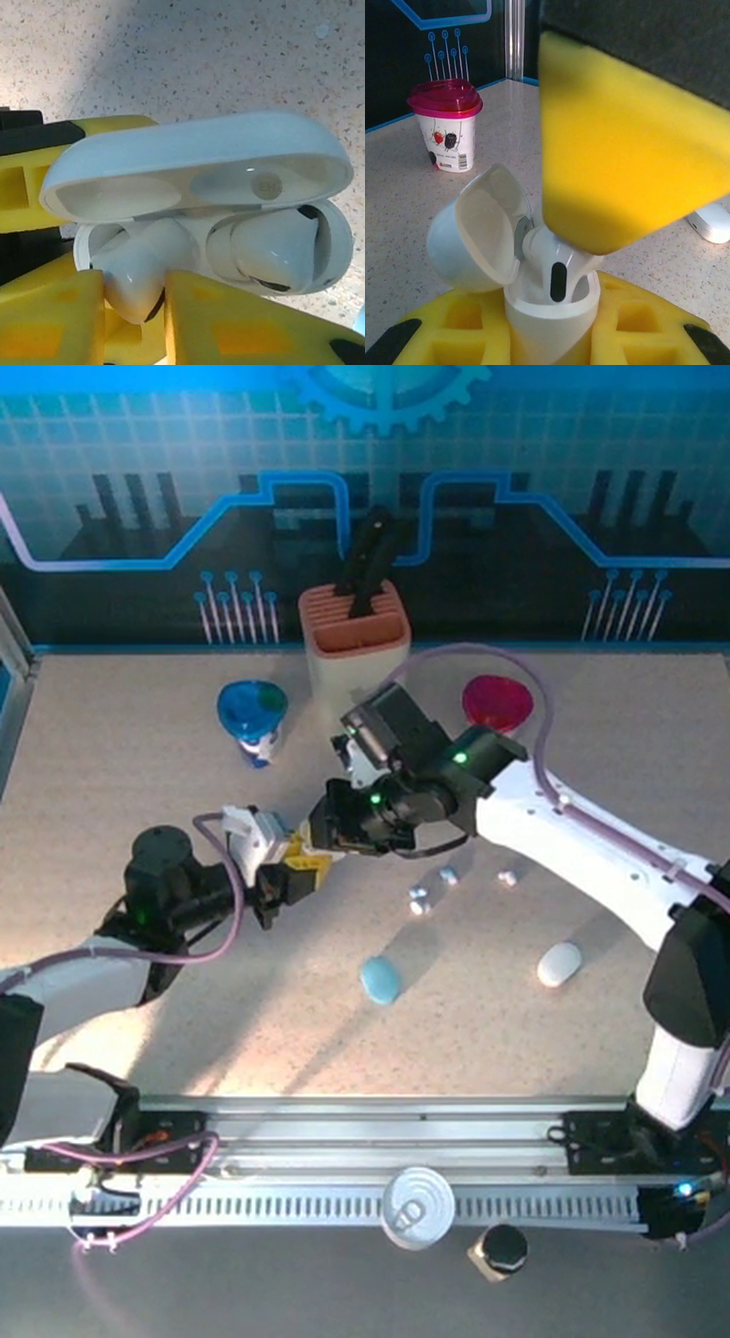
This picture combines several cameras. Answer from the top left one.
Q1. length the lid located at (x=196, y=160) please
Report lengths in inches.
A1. 2.2

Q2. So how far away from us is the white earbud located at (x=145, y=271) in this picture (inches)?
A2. 3.6

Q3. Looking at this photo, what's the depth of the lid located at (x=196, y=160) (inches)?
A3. 3.1

